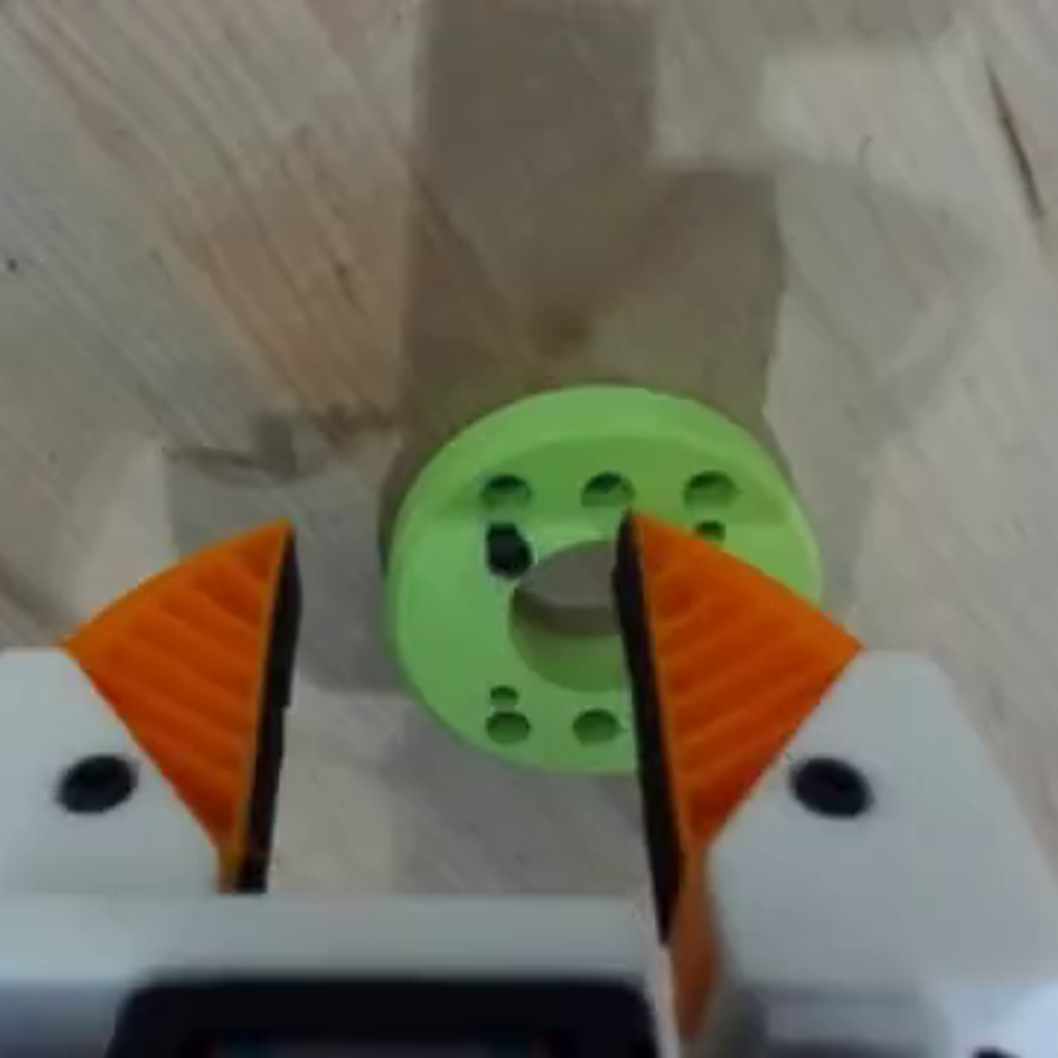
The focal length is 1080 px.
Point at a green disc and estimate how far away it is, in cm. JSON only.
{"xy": [586, 454], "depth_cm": 19.9}
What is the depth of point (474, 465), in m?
0.202
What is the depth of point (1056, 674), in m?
0.247
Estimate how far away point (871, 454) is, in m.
0.220
